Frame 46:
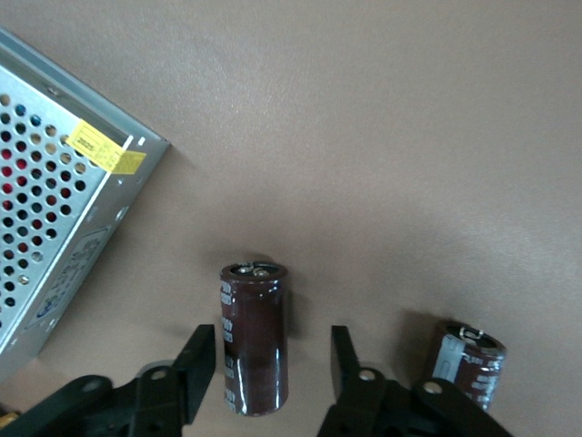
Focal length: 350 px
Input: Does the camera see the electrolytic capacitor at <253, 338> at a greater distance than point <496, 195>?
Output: Nope.
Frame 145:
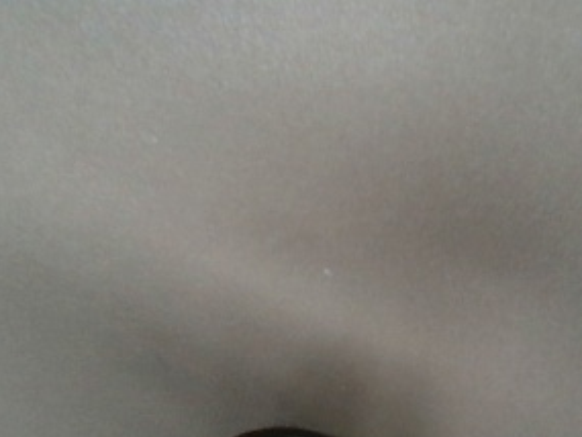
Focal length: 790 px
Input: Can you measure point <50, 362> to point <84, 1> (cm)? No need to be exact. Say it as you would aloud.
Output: Seven centimetres.
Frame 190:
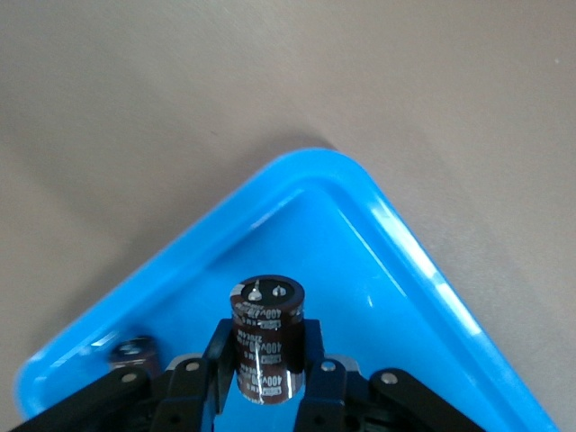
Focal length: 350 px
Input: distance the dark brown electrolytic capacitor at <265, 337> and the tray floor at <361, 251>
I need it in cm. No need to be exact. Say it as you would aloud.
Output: Ten centimetres.
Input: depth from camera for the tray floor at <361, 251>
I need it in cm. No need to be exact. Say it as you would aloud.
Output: Twenty-one centimetres.
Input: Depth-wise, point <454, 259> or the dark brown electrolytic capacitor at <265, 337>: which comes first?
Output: The dark brown electrolytic capacitor at <265, 337>.
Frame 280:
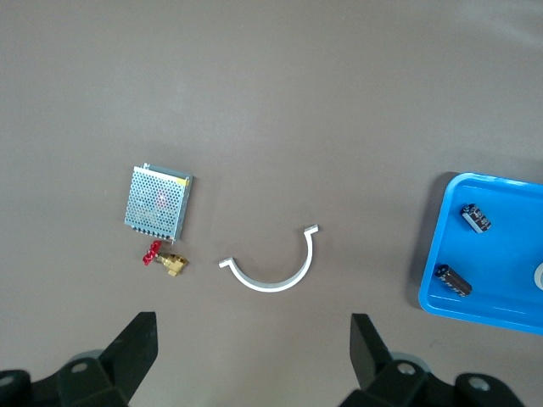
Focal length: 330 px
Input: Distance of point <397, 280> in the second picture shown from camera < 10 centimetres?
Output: Nope.
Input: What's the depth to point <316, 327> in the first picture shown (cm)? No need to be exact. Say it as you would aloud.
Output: Seventeen centimetres.
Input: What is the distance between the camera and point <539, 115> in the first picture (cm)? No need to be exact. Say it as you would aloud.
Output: Sixteen centimetres.
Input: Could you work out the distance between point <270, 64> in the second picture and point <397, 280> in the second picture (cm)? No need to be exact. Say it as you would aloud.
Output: Five centimetres.
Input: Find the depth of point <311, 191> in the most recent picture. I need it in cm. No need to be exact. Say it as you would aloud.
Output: Sixty-one centimetres.
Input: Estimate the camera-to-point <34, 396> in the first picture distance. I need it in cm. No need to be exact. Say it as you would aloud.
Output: Eighteen centimetres.
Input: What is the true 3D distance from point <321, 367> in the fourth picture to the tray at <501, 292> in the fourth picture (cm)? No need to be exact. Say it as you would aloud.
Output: Thirty-seven centimetres.
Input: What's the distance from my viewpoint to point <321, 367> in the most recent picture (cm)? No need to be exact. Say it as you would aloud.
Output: Sixty-six centimetres.
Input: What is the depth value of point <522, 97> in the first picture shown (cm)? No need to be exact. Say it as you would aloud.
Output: Sixteen centimetres.
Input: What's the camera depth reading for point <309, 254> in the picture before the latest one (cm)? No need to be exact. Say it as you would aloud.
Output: Twenty-two centimetres.
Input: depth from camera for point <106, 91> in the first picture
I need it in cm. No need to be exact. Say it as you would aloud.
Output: Sixteen centimetres.
